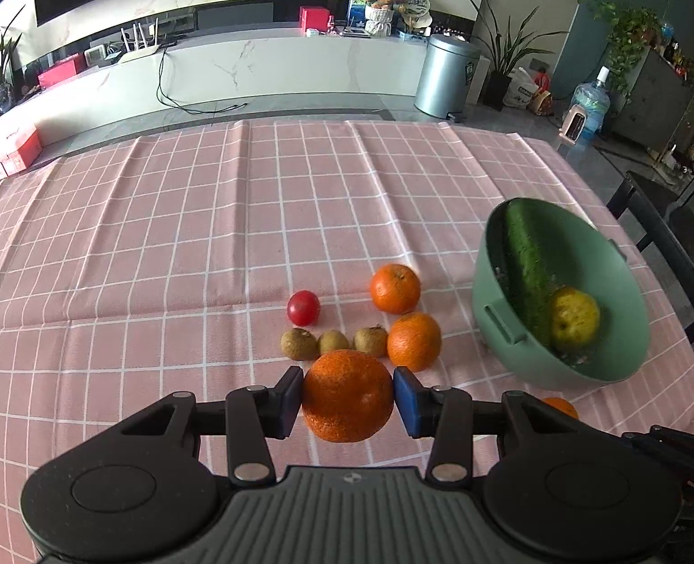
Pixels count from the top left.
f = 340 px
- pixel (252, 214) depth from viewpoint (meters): 0.345
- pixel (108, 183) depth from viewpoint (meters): 0.363
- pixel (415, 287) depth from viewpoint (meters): 0.272
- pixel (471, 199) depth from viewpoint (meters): 0.406
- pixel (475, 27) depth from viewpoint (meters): 1.435
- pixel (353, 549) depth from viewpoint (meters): 0.040
